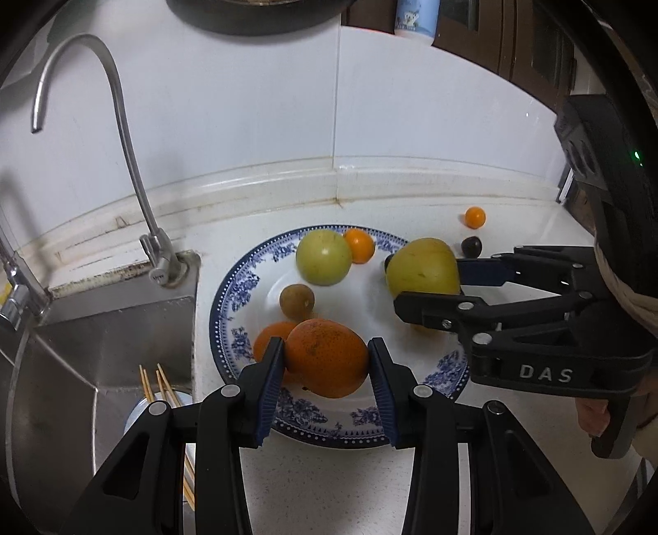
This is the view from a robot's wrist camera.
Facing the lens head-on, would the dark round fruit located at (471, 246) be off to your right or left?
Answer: left
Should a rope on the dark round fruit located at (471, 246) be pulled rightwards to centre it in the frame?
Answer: no
